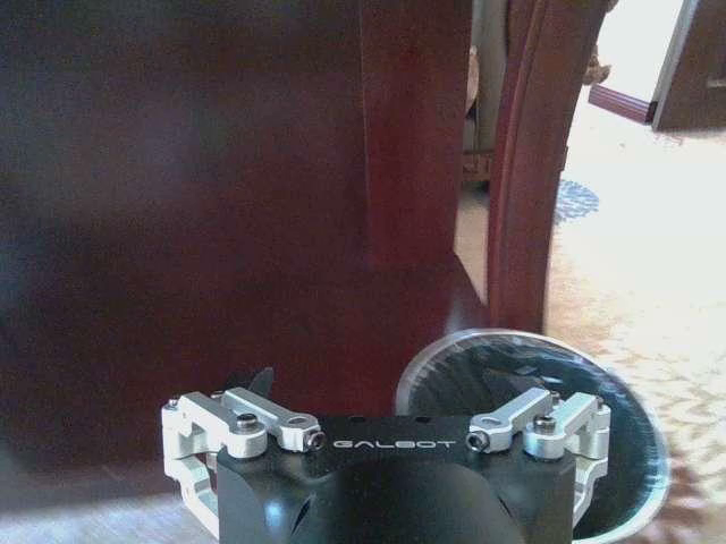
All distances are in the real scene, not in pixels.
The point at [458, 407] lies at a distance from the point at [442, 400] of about 1.0in.
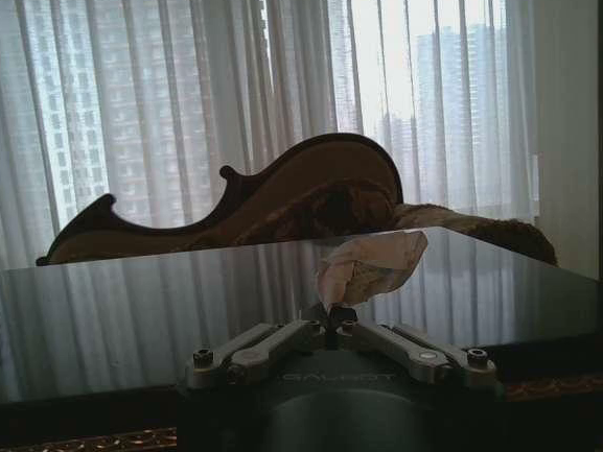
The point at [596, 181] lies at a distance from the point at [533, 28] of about 33.5in.
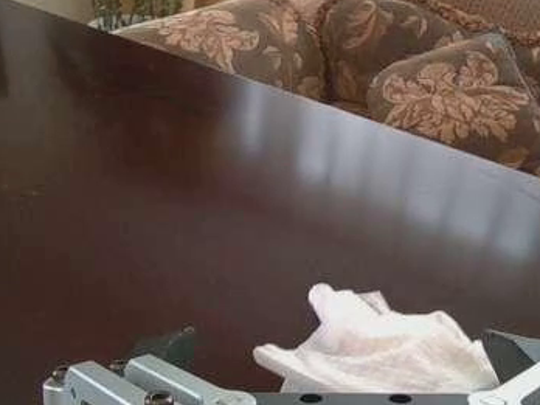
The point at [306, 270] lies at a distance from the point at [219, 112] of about 6.6in.
